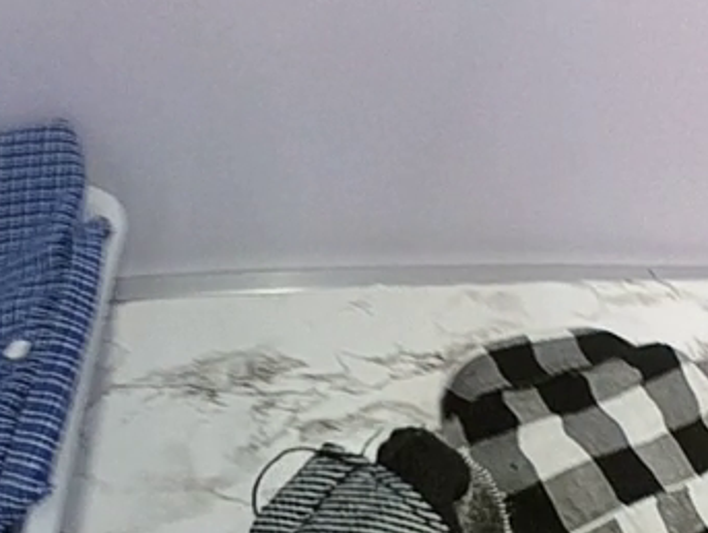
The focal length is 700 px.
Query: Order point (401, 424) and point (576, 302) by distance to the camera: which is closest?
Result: Point (401, 424).
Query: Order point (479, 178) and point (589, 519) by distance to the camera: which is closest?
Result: Point (589, 519).
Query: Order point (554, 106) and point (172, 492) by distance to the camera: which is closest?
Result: Point (172, 492).
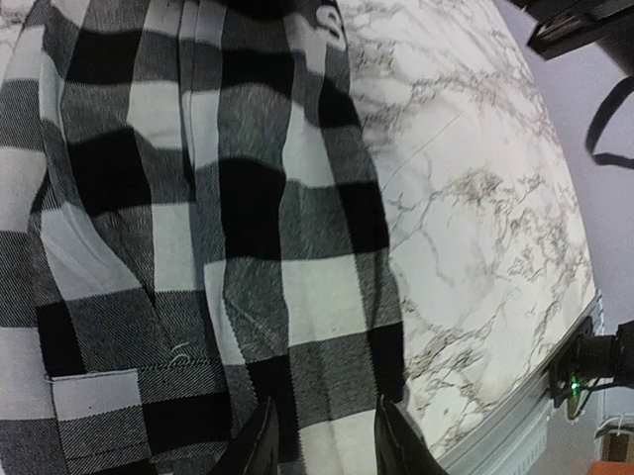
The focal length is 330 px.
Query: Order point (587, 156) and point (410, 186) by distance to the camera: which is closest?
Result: Point (410, 186).
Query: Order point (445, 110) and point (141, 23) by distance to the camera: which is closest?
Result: Point (141, 23).
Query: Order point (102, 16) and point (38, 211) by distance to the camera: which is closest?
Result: Point (38, 211).
